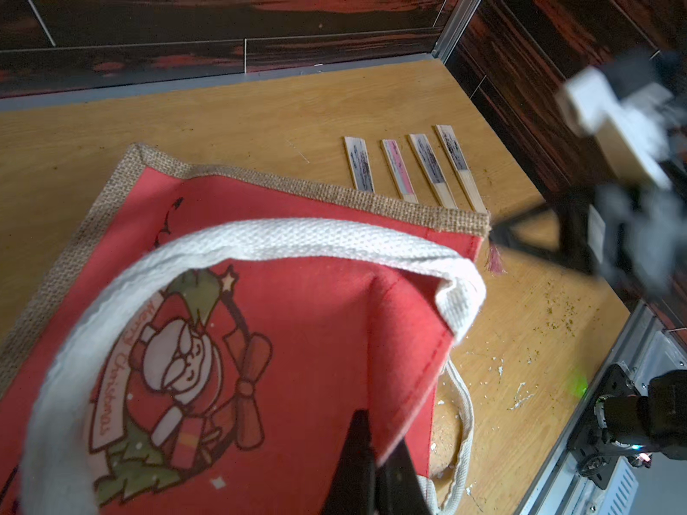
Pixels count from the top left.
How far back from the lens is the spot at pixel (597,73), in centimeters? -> Roughly 17.2 cm from the viewpoint.
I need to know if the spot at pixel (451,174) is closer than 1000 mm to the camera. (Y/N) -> Y
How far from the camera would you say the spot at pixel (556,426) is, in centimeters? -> Somewhere near 40.7 cm.
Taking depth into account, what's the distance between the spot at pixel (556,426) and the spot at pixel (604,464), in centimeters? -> Around 7.5 cm, point to point.
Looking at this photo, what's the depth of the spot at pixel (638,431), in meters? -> Depth: 0.358 m.
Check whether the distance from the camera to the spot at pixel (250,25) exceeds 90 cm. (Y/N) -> N
